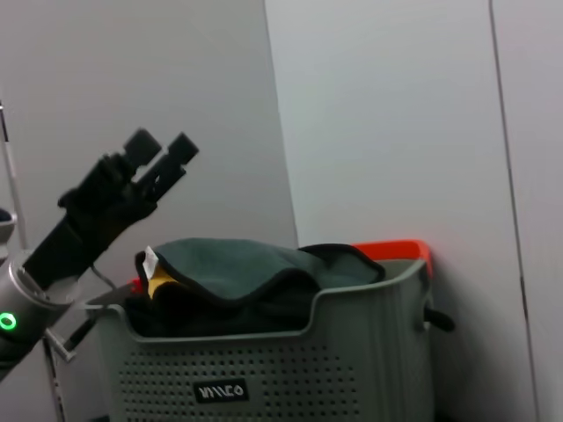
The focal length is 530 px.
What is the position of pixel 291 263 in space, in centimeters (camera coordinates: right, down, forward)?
(0.5, 5.5, 58.5)

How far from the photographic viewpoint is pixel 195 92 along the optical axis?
0.798m

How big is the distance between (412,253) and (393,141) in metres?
0.141

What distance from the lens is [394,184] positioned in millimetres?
680

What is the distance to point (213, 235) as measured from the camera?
2.691 feet

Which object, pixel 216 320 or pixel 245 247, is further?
pixel 245 247

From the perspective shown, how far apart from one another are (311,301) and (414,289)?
0.101 meters

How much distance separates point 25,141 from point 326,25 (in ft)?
1.415

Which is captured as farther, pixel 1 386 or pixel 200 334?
pixel 1 386

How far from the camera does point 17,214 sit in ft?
2.314

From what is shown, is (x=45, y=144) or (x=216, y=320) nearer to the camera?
(x=216, y=320)

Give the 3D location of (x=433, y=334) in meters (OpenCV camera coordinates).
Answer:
(0.184, 0.154, 0.676)

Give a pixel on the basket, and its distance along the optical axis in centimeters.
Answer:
(352,352), 47.2 centimeters

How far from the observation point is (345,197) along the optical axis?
2.502 feet

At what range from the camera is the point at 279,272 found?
1.754 feet

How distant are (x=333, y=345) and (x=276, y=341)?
5.3 cm

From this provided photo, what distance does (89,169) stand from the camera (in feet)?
2.423

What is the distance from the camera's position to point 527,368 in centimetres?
57.0
